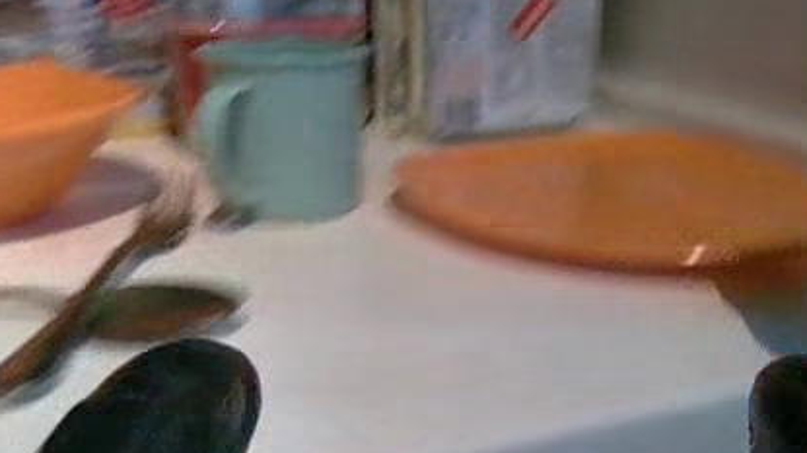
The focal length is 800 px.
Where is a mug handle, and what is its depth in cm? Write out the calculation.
Position in the image: (214, 135)
Edges: (213, 170), (224, 77)
Size in pixels = sqrt((224 - 213)**2 + (170 - 77)**2) = 94 px
Real size ~ 4.3 cm
Depth = focal length * real size / size in pixels = 800 * 4.3 / 94 = 36.6 cm
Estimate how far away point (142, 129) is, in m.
0.550
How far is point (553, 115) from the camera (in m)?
0.581
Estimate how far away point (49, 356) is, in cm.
26.1
